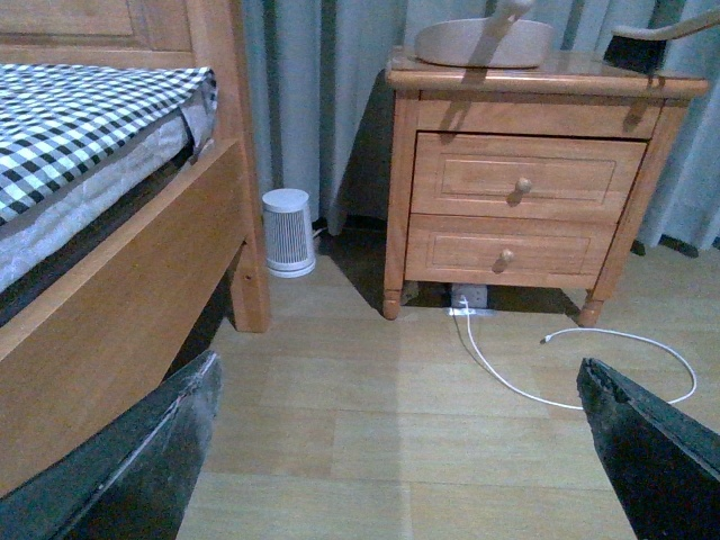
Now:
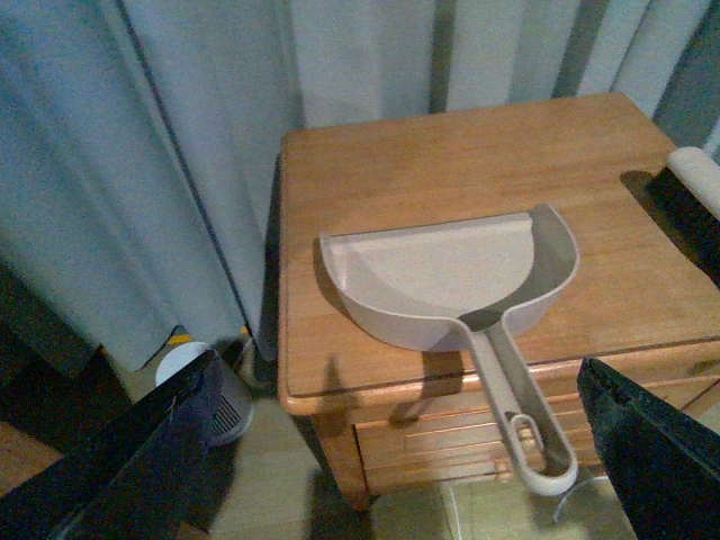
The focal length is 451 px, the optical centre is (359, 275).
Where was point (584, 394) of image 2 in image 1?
on the gripper
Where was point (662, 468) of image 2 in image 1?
on the gripper
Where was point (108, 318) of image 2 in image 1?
hidden
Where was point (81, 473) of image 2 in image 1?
on the gripper
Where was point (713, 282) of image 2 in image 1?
out of view
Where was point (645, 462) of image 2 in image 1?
on the gripper
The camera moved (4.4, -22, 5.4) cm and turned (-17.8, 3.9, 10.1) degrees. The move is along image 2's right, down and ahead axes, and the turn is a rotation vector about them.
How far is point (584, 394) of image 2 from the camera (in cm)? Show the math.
Same point in image 1: it moves with the camera, so can't triangulate
Depth ≈ 9.8 cm
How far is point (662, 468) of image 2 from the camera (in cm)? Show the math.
Same point in image 1: it moves with the camera, so can't triangulate
Depth ≈ 7.6 cm
